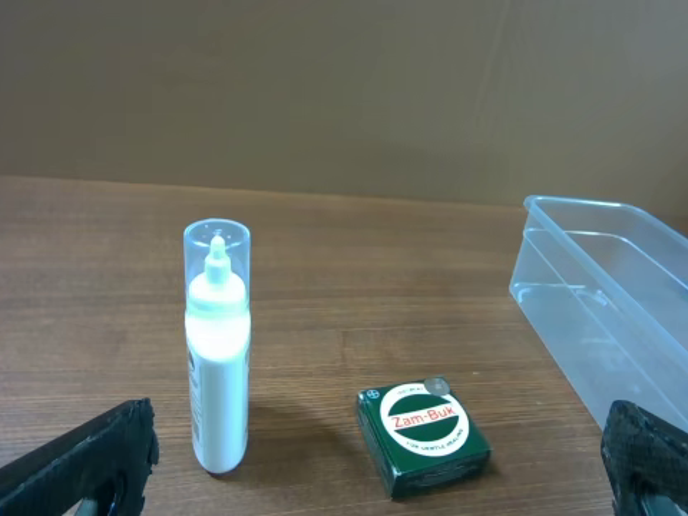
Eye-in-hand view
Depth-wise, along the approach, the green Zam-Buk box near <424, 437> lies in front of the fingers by 12.9 centimetres.
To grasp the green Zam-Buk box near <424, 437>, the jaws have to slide right.
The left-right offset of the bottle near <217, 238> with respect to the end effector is 7.3 centimetres to the left.
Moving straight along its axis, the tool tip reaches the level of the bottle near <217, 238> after 11.8 centimetres.
